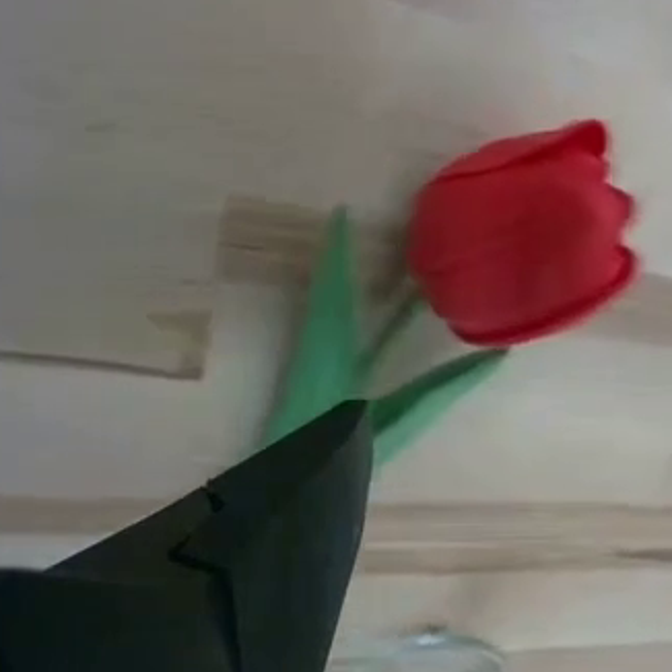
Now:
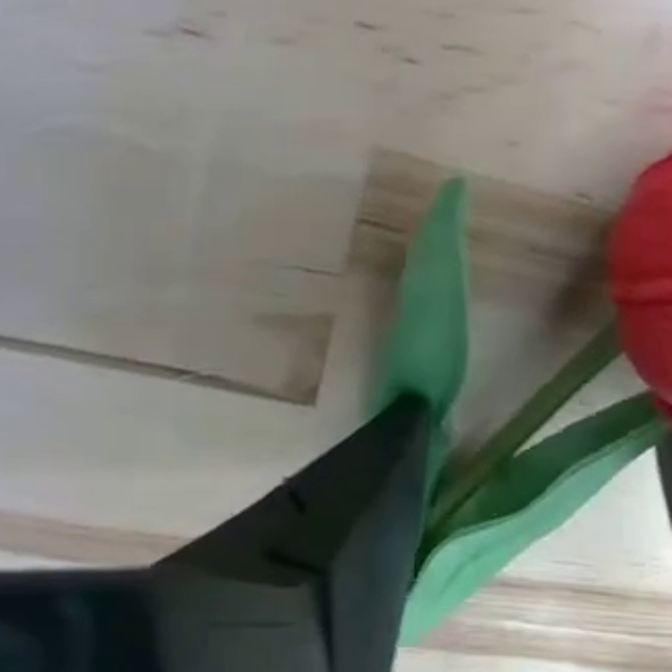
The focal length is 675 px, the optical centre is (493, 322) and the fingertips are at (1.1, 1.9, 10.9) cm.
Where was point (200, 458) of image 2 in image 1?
[121, 430]
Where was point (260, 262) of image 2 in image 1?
[156, 280]
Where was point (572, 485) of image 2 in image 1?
[416, 415]
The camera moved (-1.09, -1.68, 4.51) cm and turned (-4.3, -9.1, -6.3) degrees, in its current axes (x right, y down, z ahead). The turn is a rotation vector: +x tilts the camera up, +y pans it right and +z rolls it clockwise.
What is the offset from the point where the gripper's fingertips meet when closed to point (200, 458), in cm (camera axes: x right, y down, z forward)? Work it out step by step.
Match in image 1: (121, 430)
Lens distortion: small
With the camera's turn undone = (121, 430) rotated by (4.3, 9.1, 6.3) degrees = (246, 340)
Shift in y = 340 − 458 = -118 px
Pixels from centre = 340 − 322 = 18 px
Depth = (focal length × move down − pixels from centre × move ahead) ÷ shift = (675 × (-1.68) − 18 × 4.51) ÷ (-118) = (-1134 − 81.18) ÷ (-118) = -1215.18 ÷ (-118) = 10.3 cm
Right of the camera = (x − centre x) × depth ÷ focal length = (200 − 493) × 10.3 ÷ 675 = -4.5 cm
Down from the camera = (y − centre y) × depth ÷ focal length = (458 − 322) × 10.3 ÷ 675 = 2.1 cm
Offset = (right, down, depth) − fingertips = (-4.5, 2.1, 10.3) − (1.1, 1.9, 10.9) = (-5.6, 0.2, -0.6) cm
Between the fingers? no
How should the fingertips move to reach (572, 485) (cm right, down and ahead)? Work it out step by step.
Match in image 1: (416, 415)
Lens distortion: small
With the camera's turn undone = (416, 415) rotated by (4.3, 9.1, 6.3) degrees = (517, 360)
Shift in y = 360 − 485 = -125 px
Pixels from centre = 360 − 322 = 38 px
Depth = (focal length × move down − pixels from centre × move ahead) ÷ shift = (675 × (-1.68) − 38 × 4.51) ÷ (-125) = (-1134 − 171.38) ÷ (-125) = -1305.38 ÷ (-125) = 10.4 cm
Right of the camera = (x − centre x) × depth ÷ focal length = (572 − 493) × 10.4 ÷ 675 = 1.2 cm
Down from the camera = (y − centre y) × depth ÷ focal length = (485 − 322) × 10.4 ÷ 675 = 2.5 cm
Offset = (right, down, depth) − fingertips = (1.2, 2.5, 10.4) − (1.1, 1.9, 10.9) = (0.1, 0.6, -0.5) cm
Between the fingers? yes
